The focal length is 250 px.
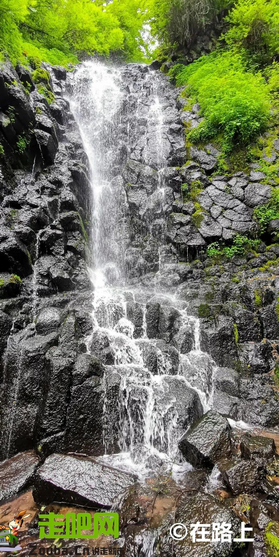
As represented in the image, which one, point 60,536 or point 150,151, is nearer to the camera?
point 60,536

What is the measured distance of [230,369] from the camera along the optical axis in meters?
6.38

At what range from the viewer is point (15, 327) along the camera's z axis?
6.25 metres

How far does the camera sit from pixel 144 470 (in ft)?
14.3

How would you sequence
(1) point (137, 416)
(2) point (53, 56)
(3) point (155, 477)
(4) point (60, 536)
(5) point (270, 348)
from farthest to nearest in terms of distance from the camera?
(2) point (53, 56), (5) point (270, 348), (1) point (137, 416), (3) point (155, 477), (4) point (60, 536)

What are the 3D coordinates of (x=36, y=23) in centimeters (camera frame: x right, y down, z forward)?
(-569, -1407, 1349)

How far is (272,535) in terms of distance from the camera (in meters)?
2.71

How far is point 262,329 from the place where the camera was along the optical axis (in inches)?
270

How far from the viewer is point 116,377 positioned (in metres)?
5.49

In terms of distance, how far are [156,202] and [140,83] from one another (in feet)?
37.5

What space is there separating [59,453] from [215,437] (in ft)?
9.25

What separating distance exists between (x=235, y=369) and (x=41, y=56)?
61.2 feet

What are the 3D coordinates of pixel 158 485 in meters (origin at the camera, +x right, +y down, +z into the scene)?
(0.31, 3.36, 3.97)

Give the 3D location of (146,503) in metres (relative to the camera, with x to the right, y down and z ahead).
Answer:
(0.10, 3.32, 3.62)

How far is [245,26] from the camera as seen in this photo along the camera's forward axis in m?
12.3

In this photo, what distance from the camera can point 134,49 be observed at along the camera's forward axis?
2027 cm

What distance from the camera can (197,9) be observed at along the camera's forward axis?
1345 cm

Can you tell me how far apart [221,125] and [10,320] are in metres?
11.7

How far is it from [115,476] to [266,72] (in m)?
16.6

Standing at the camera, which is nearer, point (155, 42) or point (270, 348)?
point (270, 348)

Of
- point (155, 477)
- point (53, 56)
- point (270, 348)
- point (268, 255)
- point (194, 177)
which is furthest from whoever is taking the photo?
point (53, 56)

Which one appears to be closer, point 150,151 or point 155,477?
point 155,477

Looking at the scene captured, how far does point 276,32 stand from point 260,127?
5.85 metres
